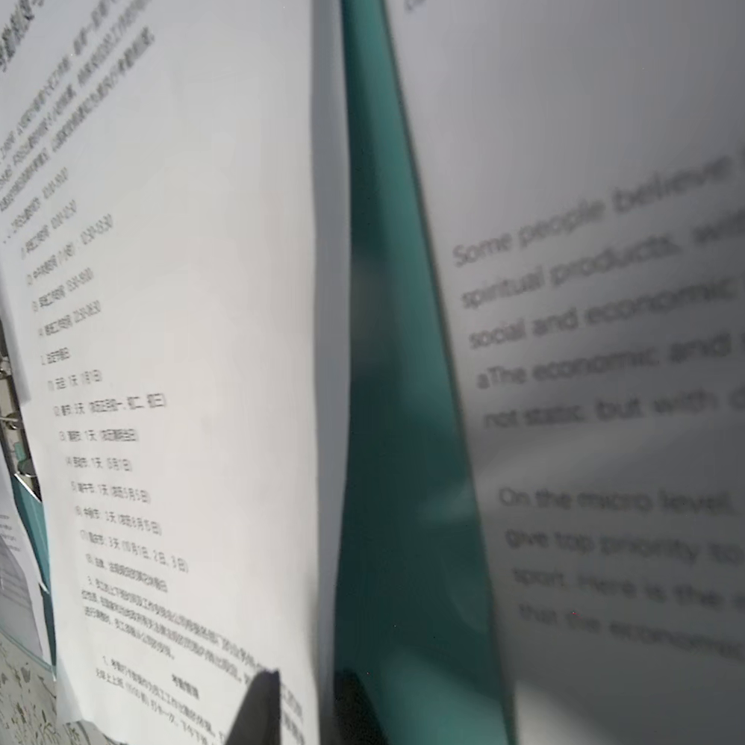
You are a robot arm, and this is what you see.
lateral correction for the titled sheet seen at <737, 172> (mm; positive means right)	+49
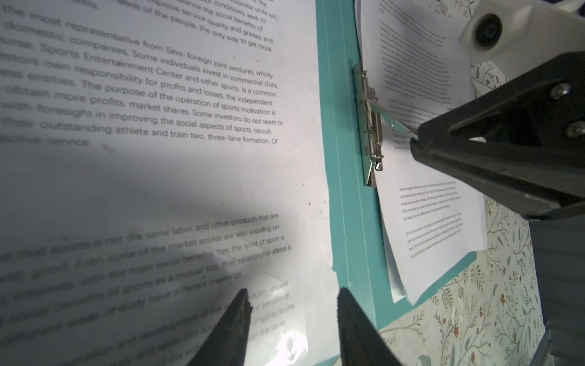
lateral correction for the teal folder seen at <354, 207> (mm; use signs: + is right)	+49
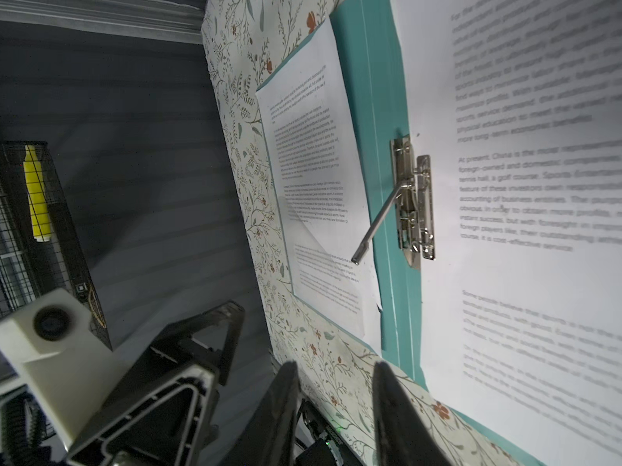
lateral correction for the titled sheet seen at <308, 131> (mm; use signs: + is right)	-27
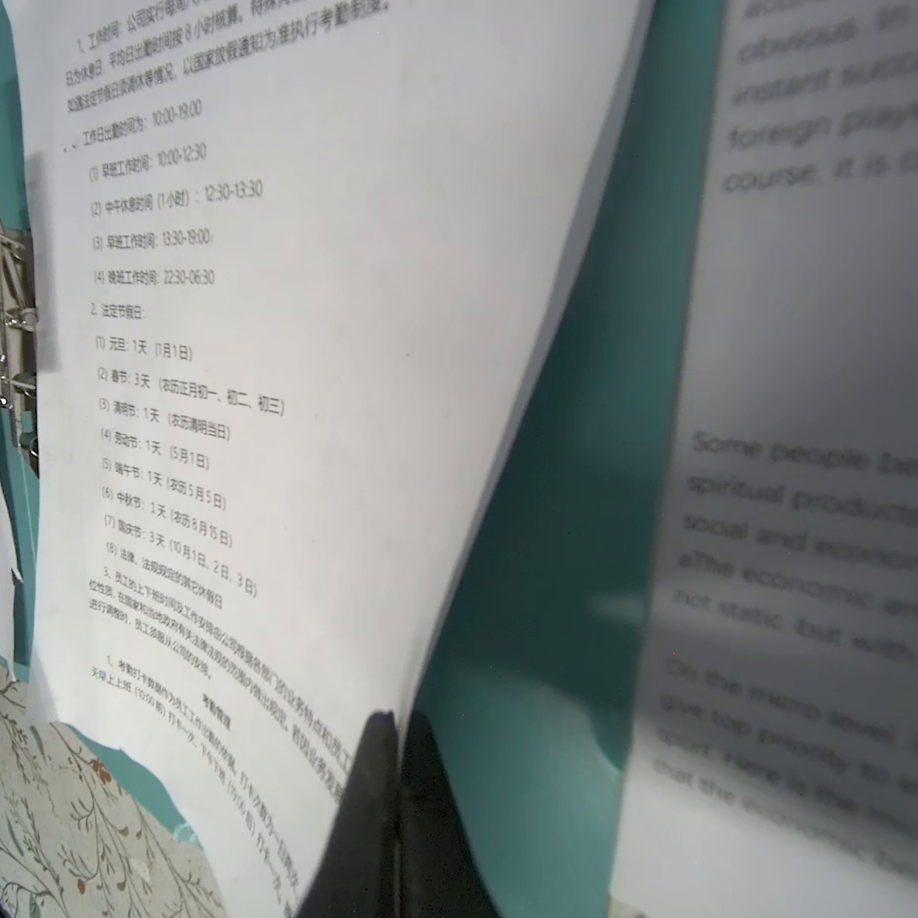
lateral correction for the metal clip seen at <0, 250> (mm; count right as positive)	-128
